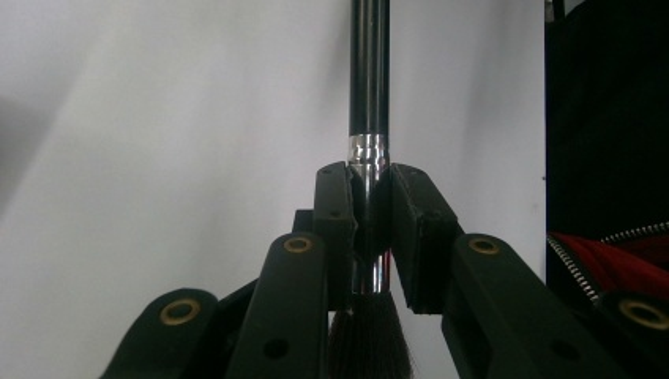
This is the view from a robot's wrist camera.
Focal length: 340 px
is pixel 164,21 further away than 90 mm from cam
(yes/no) yes
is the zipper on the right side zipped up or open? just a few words it's open
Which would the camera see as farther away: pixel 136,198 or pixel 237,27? pixel 237,27
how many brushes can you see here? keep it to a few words just one
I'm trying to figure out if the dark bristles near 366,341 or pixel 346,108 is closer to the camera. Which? the dark bristles near 366,341
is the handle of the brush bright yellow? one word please no
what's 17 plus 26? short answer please it's 43
